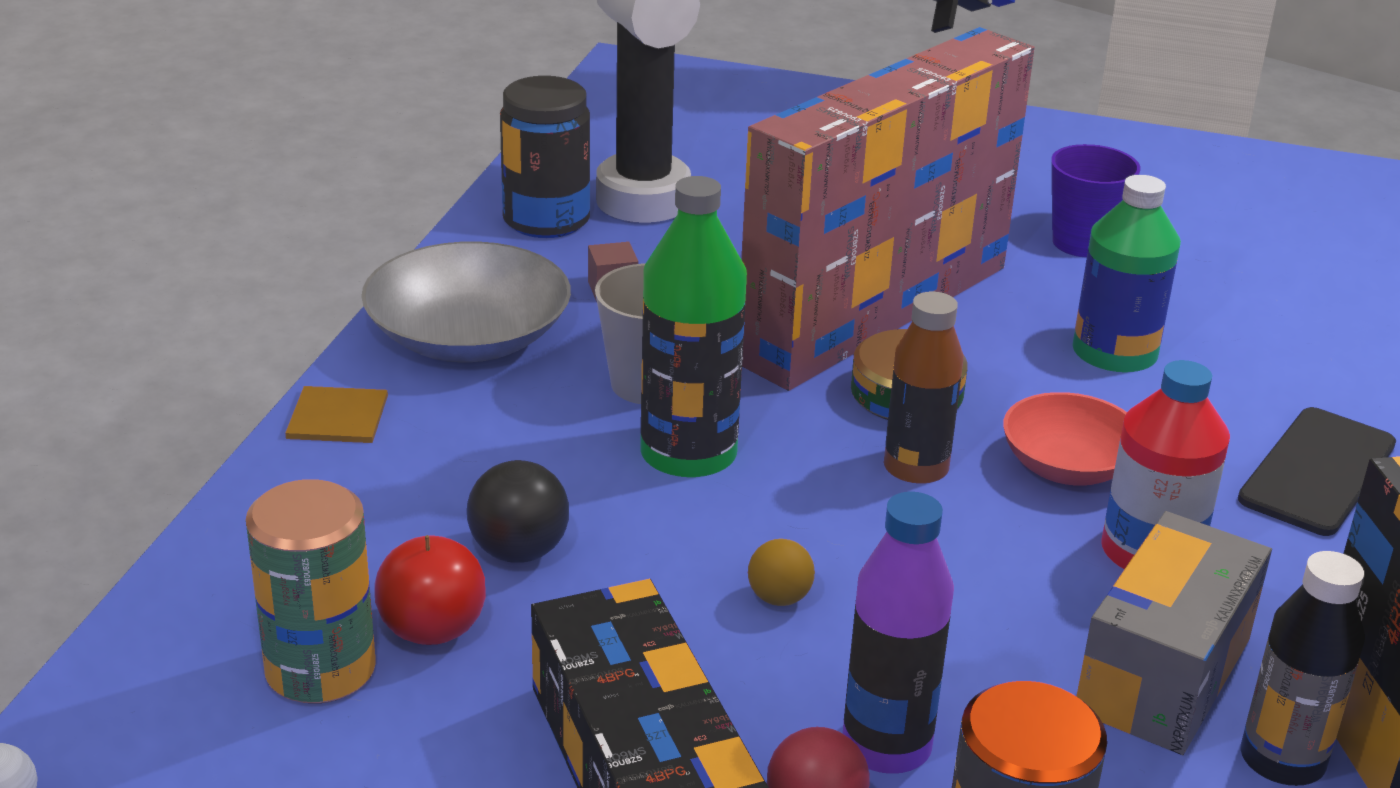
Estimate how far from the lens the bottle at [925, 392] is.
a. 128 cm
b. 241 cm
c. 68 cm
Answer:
a
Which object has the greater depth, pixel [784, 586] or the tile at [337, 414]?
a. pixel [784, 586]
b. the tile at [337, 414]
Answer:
b
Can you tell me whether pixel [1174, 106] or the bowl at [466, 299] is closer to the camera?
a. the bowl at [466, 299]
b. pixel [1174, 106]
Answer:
a
